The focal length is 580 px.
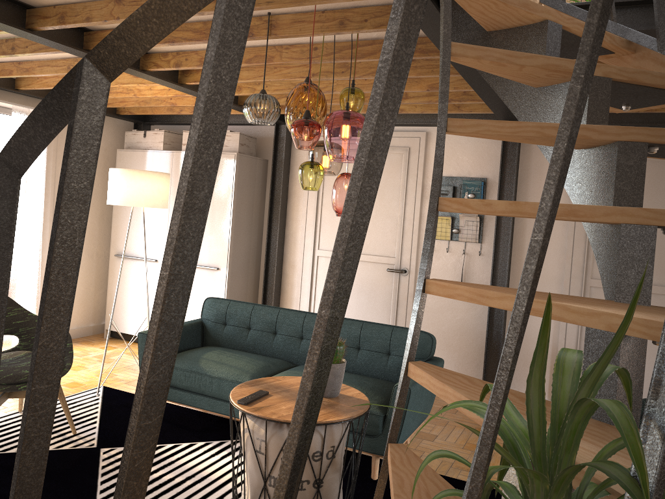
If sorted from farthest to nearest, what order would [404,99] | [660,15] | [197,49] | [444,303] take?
[444,303] > [404,99] > [197,49] > [660,15]

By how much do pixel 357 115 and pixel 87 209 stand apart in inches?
83.0

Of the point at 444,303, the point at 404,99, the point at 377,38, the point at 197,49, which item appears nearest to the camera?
the point at 377,38

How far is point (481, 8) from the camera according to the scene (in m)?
1.90

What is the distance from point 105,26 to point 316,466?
2.72 metres

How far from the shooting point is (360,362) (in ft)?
12.7

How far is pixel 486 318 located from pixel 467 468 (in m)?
1.68

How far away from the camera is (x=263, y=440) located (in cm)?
249

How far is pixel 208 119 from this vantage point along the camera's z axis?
2.17 ft

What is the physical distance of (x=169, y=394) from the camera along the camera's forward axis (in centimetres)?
385

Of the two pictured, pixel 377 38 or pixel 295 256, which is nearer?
pixel 377 38

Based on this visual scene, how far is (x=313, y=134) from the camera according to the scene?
2.68m

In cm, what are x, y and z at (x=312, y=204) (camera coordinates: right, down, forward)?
(-20, -20, 568)

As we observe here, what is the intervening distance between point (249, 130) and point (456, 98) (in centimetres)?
254

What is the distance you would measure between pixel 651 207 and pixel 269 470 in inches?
141

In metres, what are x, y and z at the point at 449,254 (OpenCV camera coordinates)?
(1.05, 0.26, 5.13)

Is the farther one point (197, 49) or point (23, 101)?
point (23, 101)

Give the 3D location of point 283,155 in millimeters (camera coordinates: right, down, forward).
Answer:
(-485, -687, 5696)

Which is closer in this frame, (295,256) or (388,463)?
(388,463)

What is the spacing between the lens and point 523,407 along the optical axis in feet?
4.10

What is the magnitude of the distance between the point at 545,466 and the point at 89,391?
430 cm

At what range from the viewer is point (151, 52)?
391 cm

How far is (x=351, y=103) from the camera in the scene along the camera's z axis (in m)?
2.89
